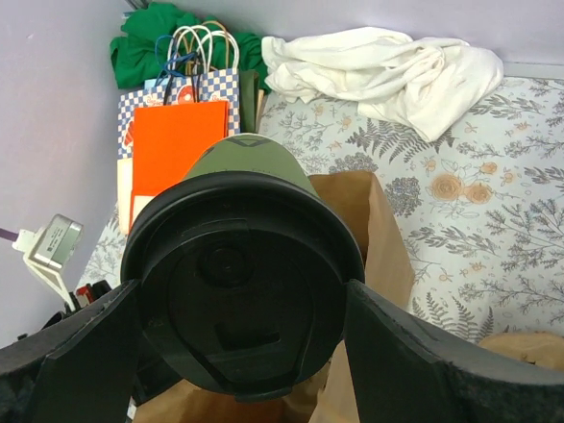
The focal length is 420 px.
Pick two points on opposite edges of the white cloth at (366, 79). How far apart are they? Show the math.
Physical size ≈ 36.4 cm
Endpoints: (268, 65), (484, 96)
Size in the image = √((484 - 268)² + (96 - 65)²) = 218 px
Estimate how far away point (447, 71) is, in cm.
57.8
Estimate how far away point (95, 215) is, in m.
0.902
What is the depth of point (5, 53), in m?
0.668
